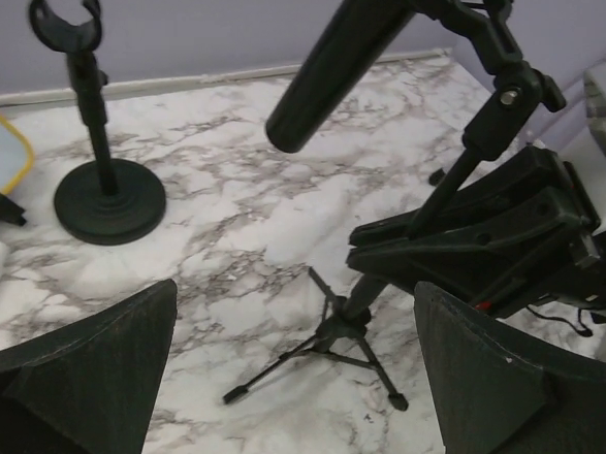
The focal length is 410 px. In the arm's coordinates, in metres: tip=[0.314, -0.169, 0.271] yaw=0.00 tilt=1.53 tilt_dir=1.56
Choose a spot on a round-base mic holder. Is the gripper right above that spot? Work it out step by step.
Round-base mic holder: at (99, 219)
Spot straight below the gripper: (231, 439)
Error right in the image ≈ -0.159 m
Error up in the image ≈ 0.193 m
Image right, in the arm's axes = (cos(yaw), sin(yaw)) = (cos(0.00), sin(0.00)) = (1.000, 0.000)
Image up, in the arm's axes = (-sin(yaw), cos(yaw)) = (0.000, 1.000)
Move = error right * image right + error up * image up = -0.159 * (1.000, 0.000) + 0.193 * (0.000, 1.000) = (-0.159, 0.193) m
Goal = tip + move = (0.314, -0.169) + (-0.159, 0.193) = (0.155, 0.024) m
Length of the move = sqrt((-0.159)^2 + 0.193^2) = 0.250 m
Lined up (within 0.02 m)? 0.250 >= 0.02, so no
